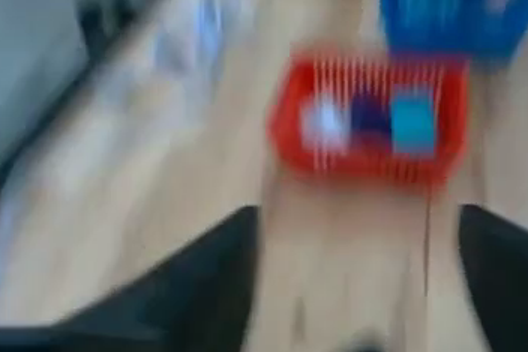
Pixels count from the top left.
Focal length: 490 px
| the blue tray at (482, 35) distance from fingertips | 40cm |
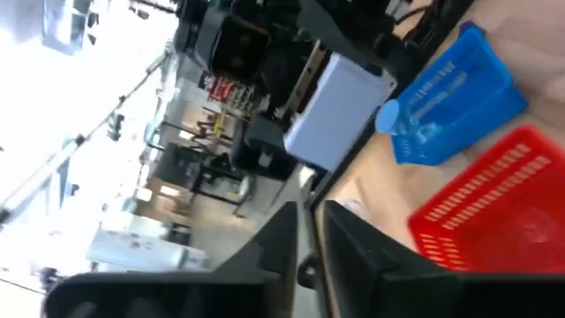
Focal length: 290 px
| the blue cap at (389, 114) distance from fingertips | 28cm |
